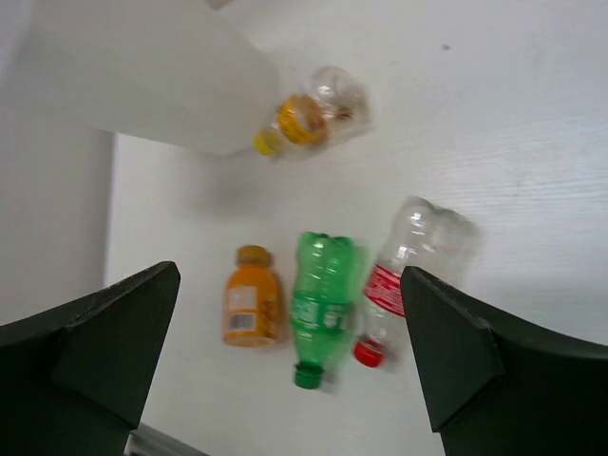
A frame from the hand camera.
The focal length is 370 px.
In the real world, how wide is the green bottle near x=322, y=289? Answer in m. Roughly 0.06 metres.
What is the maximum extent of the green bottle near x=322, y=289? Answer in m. It comes to about 0.16 metres.
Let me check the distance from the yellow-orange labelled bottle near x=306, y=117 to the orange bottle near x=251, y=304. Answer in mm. Around 217 millimetres, point to point.
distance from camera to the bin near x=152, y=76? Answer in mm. I'd estimate 353 millimetres.
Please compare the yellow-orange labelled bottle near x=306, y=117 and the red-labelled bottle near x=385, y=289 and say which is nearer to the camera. I'd say the red-labelled bottle.
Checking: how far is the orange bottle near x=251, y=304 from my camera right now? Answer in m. Looks like 0.40 metres.
